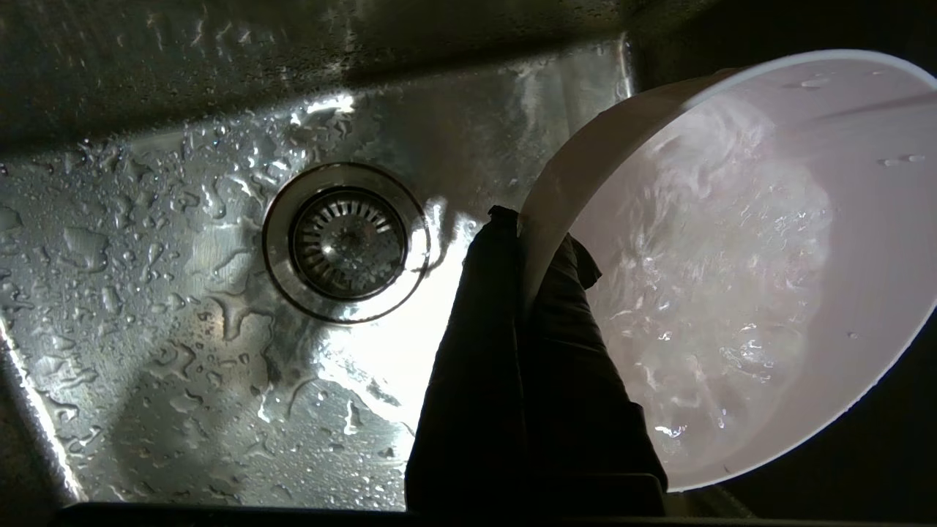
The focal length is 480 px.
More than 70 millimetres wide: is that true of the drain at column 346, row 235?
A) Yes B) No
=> A
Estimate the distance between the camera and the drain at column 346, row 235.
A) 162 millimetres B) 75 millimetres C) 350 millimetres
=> C
